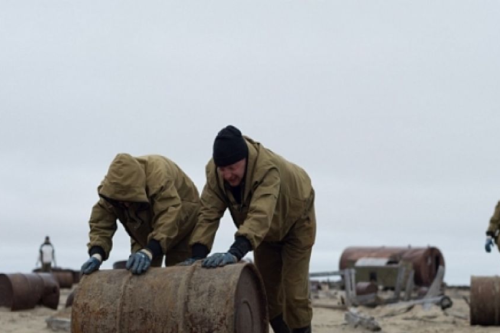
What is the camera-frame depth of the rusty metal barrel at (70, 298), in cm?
1461.7
